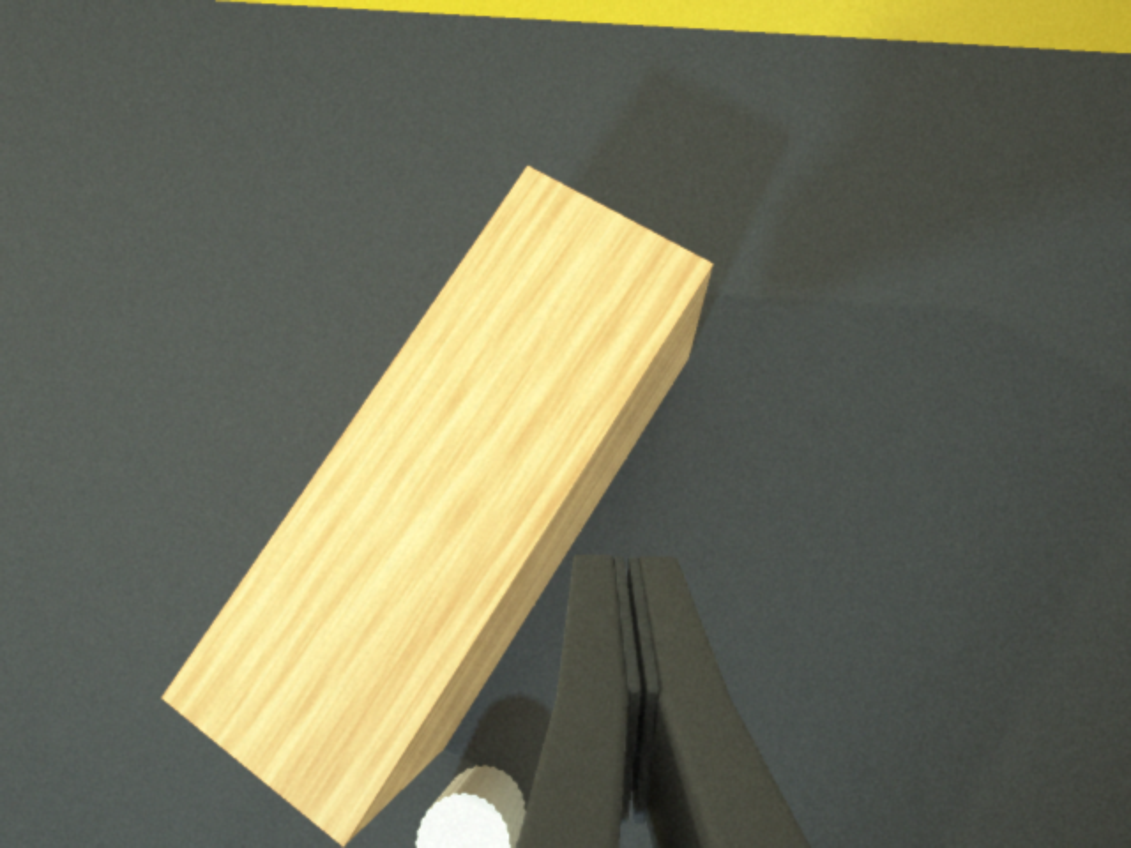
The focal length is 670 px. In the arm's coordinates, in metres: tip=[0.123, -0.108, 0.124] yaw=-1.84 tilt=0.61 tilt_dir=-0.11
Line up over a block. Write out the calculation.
Block: at (446, 506)
Spot straight below the gripper: (628, 588)
Gap right in the image ≈ -0.038 m
Gap up in the image ≈ 0.018 m
Image right, in the arm's axes = (cos(yaw), sin(yaw)) = (cos(-1.84), sin(-1.84)) = (-0.266, -0.964)
Image up, in the arm's axes = (-sin(yaw), cos(yaw)) = (0.964, -0.266)
Move = gap right · image right + gap up · image up = -0.038 · (-0.266, -0.964) + 0.018 · (0.964, -0.266) = (0.027, 0.032) m
Goal = tip + move = (0.123, -0.108) + (0.027, 0.032) = (0.150, -0.076) m
Length of the move = √(0.027² + 0.032²) = 0.042 m
Lined up already (within 0.02 m)? 0.042 ≥ 0.02, so no
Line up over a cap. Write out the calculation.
Cap: at (474, 813)
Spot straight below the gripper: (628, 588)
Gap right in the image ≈ -0.039 m
Gap up in the image ≈ -0.057 m
Image right, in the arm's axes = (cos(yaw), sin(yaw)) = (cos(-1.84), sin(-1.84)) = (-0.266, -0.964)
Image up, in the arm's axes = (-sin(yaw), cos(yaw)) = (0.964, -0.266)
Move = gap right · image right + gap up · image up = -0.039 · (-0.266, -0.964) + (-0.057) · (0.964, -0.266) = (-0.045, 0.053) m
Goal = tip + move = (0.123, -0.108) + (-0.045, 0.053) = (0.078, -0.055) m
Length of the move = √((-0.045)² + 0.053²) = 0.070 m
Lined up already (within 0.02 m)? 0.070 ≥ 0.02, so no
